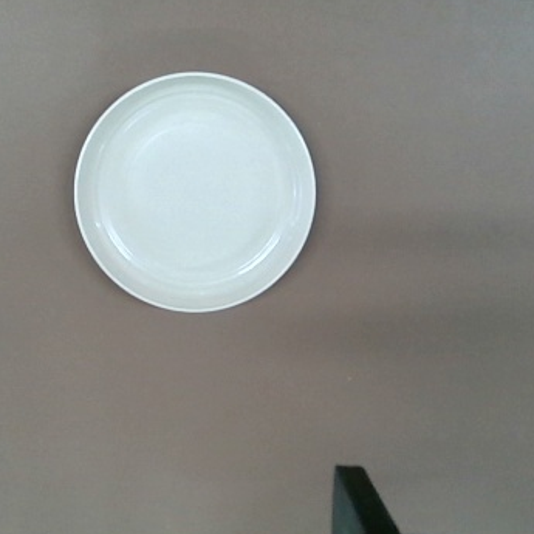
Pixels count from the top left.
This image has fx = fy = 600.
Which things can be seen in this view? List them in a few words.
White plate, brownish-grey surface, dark gripper tip
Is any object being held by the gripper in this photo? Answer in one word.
No
Up or down from the gripper's aim in the wrist cam: how far to the beige plate at (x=195, y=192) in cm?
7.7 cm up
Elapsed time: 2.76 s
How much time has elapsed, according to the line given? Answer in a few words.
2.76 s
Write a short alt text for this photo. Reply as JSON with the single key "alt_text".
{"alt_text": "A round white plate on a plain brownish-grey surface, with a dark gripper tip at the bottom edge"}
